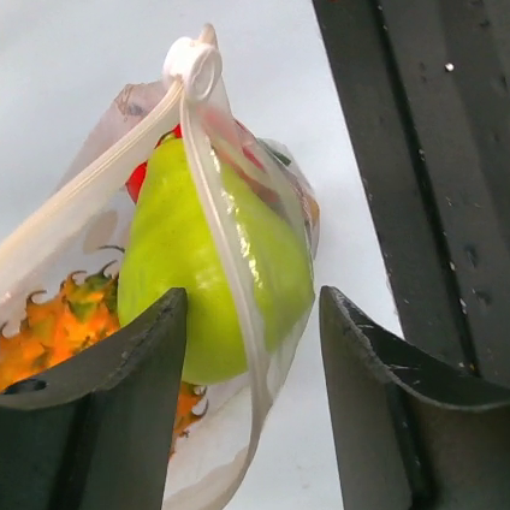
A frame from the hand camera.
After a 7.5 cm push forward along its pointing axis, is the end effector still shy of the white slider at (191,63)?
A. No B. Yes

A.

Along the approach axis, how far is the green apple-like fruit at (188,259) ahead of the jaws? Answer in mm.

13 mm

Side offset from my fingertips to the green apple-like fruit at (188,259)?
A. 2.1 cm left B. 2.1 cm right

A.

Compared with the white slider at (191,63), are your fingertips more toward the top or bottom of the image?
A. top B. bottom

B.

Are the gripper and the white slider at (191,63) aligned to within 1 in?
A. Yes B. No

B.

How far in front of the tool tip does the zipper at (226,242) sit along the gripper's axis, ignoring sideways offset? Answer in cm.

1.4 cm

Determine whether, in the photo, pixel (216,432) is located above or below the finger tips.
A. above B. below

B.

